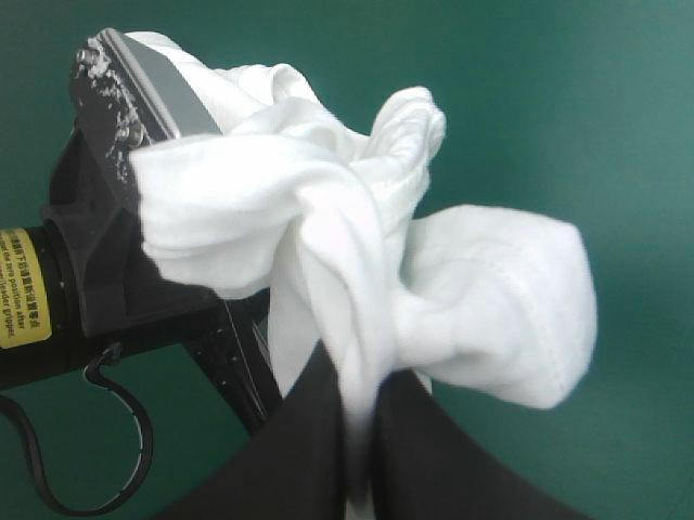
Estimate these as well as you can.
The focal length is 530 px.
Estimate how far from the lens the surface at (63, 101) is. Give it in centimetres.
The camera is 44.4 centimetres from the surface at (63, 101).
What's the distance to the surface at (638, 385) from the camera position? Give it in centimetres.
The depth is 22.8 centimetres.
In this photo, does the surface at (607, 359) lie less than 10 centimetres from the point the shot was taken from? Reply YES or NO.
NO.
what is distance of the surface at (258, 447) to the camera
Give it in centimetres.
That's 7.7 centimetres.
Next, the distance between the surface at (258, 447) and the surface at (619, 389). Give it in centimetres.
20.5 centimetres or so.
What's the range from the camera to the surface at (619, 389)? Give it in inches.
It's about 9.1 inches away.
